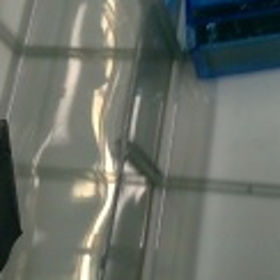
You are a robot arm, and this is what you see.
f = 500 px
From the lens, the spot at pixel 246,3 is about sixteen centimetres away.
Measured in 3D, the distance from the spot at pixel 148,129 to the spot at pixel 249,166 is four centimetres.
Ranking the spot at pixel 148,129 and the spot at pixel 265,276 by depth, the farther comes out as the spot at pixel 148,129.
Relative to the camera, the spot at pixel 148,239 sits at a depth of seventeen centimetres.
